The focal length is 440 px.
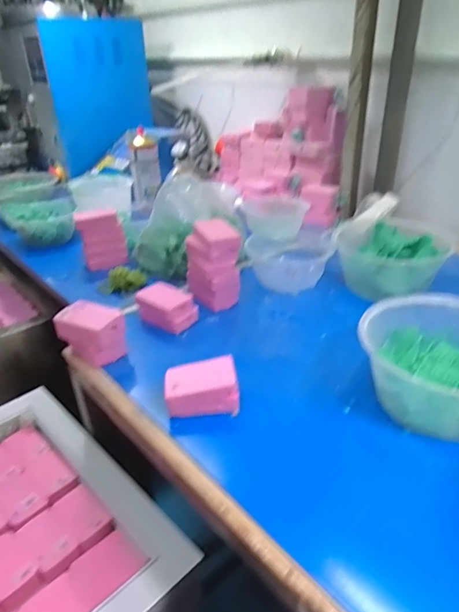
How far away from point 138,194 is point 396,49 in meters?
0.579

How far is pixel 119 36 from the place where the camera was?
108.6cm

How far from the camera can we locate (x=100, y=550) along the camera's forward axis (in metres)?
0.509

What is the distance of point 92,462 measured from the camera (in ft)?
2.071

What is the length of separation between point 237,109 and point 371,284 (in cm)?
79.6

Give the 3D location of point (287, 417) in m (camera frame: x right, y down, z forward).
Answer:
(0.058, 0.111, 0.436)

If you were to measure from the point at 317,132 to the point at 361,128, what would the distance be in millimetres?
116

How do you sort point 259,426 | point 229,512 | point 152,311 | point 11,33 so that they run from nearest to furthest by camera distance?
1. point 229,512
2. point 259,426
3. point 152,311
4. point 11,33

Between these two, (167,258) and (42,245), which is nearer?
(167,258)

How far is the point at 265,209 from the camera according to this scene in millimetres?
877

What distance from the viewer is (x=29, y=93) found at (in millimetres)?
1131

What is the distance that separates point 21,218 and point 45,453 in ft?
1.595

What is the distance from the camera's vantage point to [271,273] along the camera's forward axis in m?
0.688

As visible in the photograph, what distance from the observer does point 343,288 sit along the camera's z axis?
645 mm

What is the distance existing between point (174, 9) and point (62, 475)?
116.7cm

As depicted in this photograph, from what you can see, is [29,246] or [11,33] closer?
[29,246]

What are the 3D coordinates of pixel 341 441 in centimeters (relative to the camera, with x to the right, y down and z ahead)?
(10.6, 12.8, 41.6)

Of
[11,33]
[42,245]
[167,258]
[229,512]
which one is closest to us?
[229,512]

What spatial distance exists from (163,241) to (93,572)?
1.489 feet

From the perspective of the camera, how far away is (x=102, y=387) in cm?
49.4

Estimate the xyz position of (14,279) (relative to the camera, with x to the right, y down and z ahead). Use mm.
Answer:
(-514, -63, 1047)

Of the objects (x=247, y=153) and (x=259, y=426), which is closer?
(x=259, y=426)

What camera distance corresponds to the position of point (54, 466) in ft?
1.971
